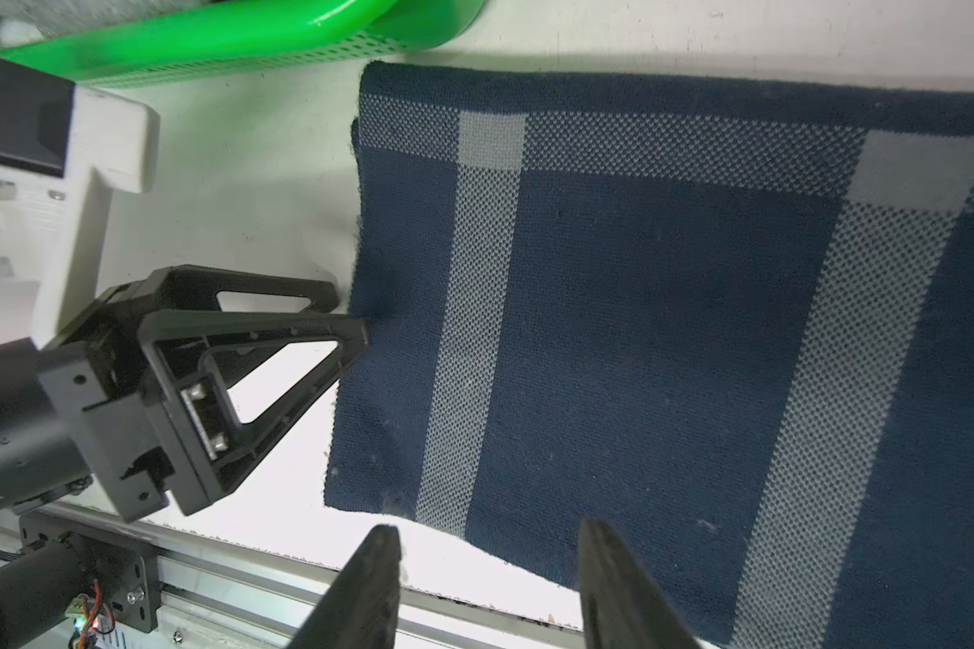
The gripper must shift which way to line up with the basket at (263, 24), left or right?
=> Left.
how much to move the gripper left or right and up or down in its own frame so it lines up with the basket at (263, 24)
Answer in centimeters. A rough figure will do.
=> 6 centimeters left, 10 centimeters up.
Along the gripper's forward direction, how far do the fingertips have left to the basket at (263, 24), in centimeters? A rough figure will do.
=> 10 centimeters.
